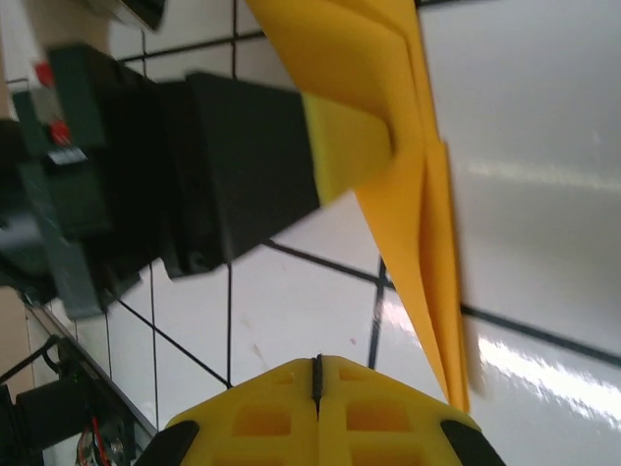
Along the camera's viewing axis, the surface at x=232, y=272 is 8.8 inches out.
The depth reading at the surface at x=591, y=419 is 4.4 inches.
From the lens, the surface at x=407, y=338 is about 6.0 inches away.
